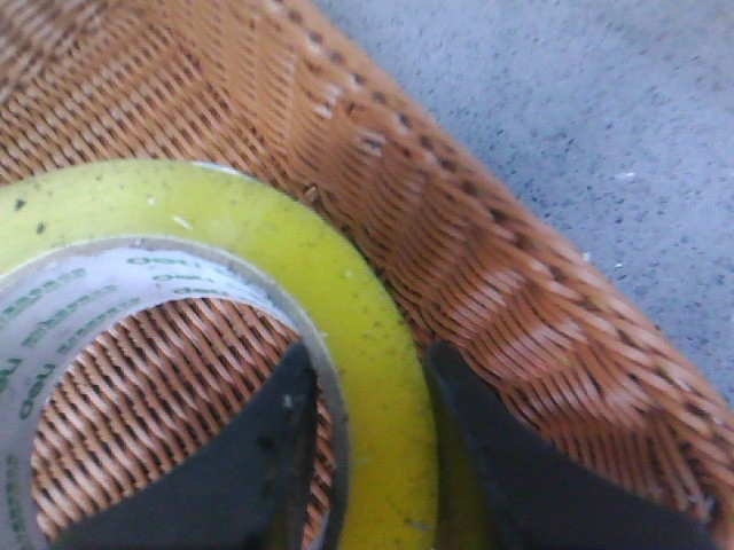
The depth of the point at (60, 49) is 10.3 inches.
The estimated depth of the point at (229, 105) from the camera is 9.7 inches.
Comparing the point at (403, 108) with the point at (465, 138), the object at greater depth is the point at (465, 138).
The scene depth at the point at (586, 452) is 6.8 inches.
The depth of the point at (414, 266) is 7.9 inches.
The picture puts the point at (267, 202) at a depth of 4.0 inches.
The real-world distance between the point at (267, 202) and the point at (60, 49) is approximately 8.7 inches.
